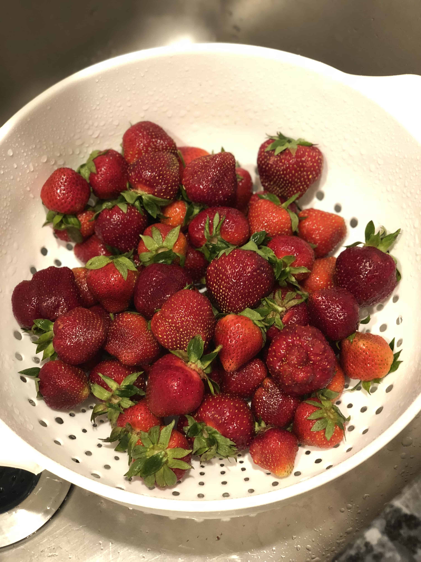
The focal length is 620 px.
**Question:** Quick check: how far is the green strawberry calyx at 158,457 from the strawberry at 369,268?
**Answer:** Somewhere around 15.9 cm.

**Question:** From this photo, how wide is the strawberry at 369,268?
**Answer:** I'd say 3.9 cm.

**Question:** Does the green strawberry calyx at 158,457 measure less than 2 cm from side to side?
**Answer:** No

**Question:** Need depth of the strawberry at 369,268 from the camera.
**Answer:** About 36.1 cm.

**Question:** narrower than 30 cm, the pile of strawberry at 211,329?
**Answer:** Yes

